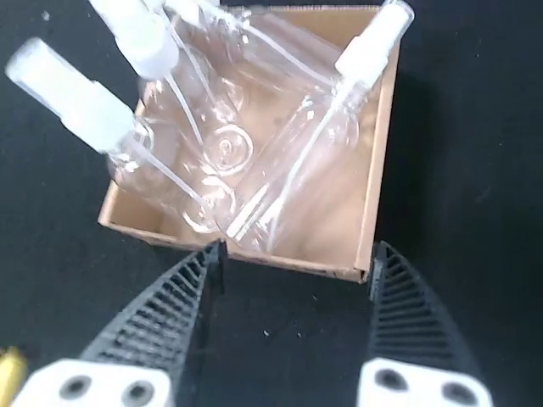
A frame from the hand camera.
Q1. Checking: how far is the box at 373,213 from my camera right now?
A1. ~19 centimetres.

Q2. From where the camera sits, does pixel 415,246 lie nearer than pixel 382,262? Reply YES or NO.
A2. NO.

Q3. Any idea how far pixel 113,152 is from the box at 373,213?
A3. ~12 centimetres.

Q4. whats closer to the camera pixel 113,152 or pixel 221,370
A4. Pixel 113,152.

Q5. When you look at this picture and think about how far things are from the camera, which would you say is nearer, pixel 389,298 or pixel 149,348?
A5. Pixel 149,348.

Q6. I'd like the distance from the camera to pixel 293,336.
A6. ~23 centimetres.

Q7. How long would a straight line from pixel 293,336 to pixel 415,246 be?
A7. ~9 centimetres.

